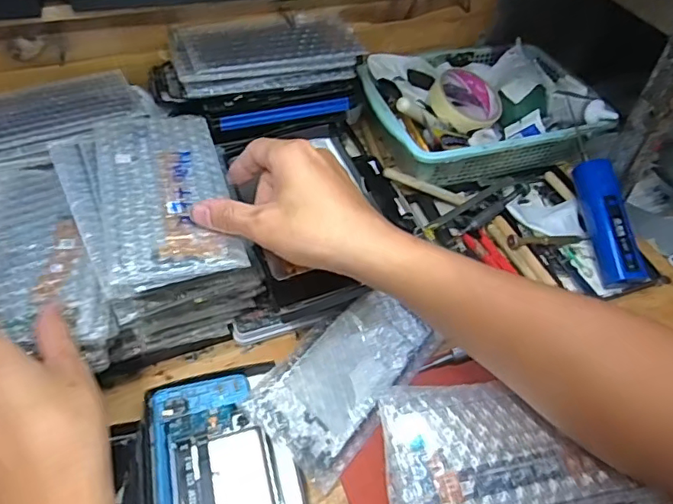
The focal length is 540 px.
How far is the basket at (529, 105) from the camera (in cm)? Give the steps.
Endpoints: (376, 123), (608, 105)
Physical size: about 28.5 cm
Apparent size = sqrt((608 - 376)^2 + (123 - 105)^2) = 233 px
Depth = focal length * physical size / apparent size = 540 * 28.5 / 233 = 66.1 cm
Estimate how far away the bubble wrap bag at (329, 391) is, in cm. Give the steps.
Endpoints: (398, 302), (282, 445)
Physical size: about 15.0 cm
Apparent size = sqrt((398 - 282)^2 + (445 - 302)^2) = 184 px
Depth = focal length * physical size / apparent size = 540 * 15.0 / 184 = 44.0 cm
